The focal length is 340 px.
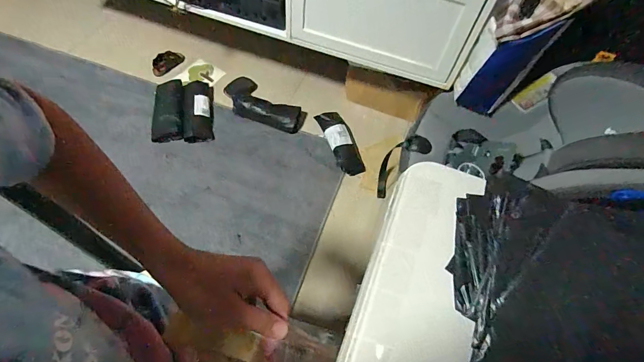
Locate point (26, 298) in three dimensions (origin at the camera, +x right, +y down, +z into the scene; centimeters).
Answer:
(-17.9, 7.1, 20.7)

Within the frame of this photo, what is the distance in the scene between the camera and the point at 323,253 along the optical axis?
44.45 inches

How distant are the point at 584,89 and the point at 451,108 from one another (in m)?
0.35

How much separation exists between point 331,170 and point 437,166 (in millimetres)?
869

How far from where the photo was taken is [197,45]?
5.168 feet

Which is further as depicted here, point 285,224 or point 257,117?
point 257,117

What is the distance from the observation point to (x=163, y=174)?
1280 mm

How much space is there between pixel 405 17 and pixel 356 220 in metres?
0.66

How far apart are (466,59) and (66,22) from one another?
181.3cm

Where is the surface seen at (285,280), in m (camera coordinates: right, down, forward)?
(-0.112, 0.309, 1.061)

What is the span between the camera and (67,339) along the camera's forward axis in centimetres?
22.1

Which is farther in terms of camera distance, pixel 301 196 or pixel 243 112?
pixel 243 112

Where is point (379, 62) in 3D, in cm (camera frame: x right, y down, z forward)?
(19.6, -40.5, 116.4)

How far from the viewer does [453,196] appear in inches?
15.78

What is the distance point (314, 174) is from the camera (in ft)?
4.26

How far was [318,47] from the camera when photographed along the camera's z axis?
1.20 meters

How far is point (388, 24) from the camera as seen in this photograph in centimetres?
104.6

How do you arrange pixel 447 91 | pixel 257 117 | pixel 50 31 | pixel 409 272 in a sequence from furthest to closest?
pixel 50 31, pixel 257 117, pixel 447 91, pixel 409 272

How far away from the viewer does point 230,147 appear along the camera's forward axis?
1356 mm

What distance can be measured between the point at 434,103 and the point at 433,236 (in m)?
0.87

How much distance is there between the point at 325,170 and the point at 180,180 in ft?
1.78

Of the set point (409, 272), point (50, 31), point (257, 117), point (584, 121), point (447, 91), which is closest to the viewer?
point (409, 272)

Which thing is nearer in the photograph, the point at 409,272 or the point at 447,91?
the point at 409,272
